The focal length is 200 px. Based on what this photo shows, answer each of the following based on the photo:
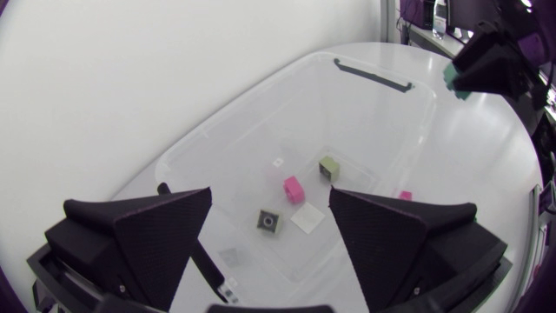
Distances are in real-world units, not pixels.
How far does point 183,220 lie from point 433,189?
1.219 ft

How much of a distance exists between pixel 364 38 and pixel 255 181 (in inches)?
45.40

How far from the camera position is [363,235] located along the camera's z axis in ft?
0.226

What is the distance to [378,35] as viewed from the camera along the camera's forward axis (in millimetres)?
1120

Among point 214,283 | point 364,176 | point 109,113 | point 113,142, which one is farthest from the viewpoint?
point 113,142

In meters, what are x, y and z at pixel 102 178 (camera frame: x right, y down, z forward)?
(-0.433, 0.096, 0.369)

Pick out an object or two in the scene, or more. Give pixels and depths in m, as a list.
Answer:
- black handle (371, 76): 0.235 m
- olive brick (328, 168): 0.303 m
- dull green brick (268, 221): 0.277 m
- pink brick (292, 188): 0.292 m

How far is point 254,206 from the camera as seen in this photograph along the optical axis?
0.317 m

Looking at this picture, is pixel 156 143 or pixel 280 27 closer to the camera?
pixel 156 143

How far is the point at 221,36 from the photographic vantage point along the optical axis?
1.488ft

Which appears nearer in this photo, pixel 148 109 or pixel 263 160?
pixel 263 160

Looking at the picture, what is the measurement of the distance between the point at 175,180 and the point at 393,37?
944 mm

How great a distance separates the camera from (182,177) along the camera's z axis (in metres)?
0.199

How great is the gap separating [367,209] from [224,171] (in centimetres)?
19.5

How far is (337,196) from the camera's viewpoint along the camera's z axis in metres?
0.096

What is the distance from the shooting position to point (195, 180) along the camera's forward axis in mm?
214

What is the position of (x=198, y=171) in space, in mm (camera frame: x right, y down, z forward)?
(-81, 34, 213)

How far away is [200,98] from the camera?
497mm
